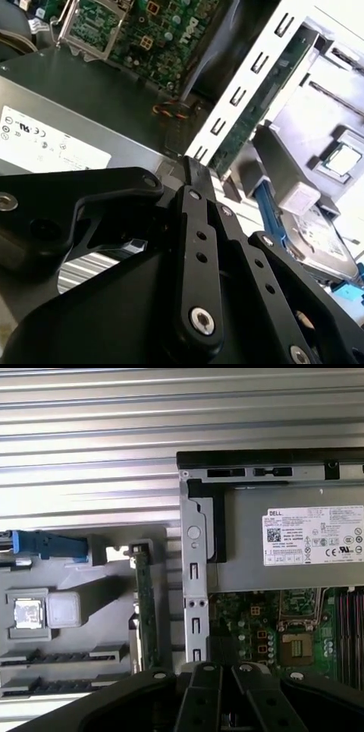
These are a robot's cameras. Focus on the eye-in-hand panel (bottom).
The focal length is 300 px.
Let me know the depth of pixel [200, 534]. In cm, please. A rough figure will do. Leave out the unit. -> 21
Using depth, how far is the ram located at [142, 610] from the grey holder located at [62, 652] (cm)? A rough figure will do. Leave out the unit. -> 15
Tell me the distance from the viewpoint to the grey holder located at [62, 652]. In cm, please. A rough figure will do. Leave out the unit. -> 38
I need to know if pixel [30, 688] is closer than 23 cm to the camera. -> No
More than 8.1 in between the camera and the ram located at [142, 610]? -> Yes
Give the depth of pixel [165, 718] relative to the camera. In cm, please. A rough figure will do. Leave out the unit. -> 10
